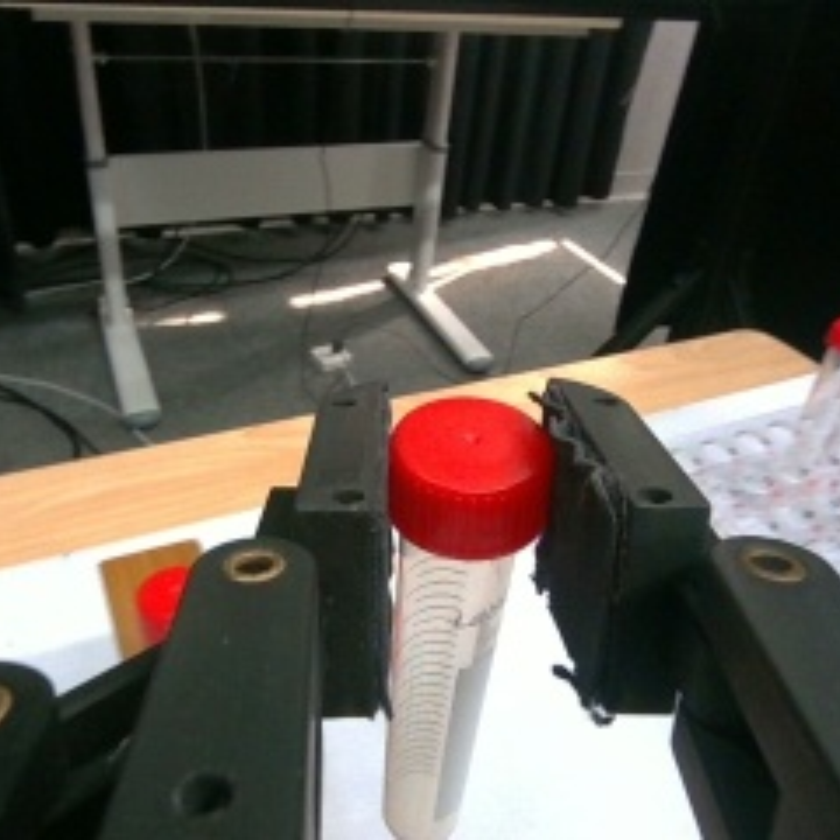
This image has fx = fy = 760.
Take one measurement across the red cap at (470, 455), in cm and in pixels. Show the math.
Actual size ~ 1.9 cm
Edges: (470, 397), (470, 558)
Size in the image = 558 - 397 = 161 px
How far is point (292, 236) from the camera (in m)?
2.235
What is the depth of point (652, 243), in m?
1.578
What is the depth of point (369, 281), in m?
2.037
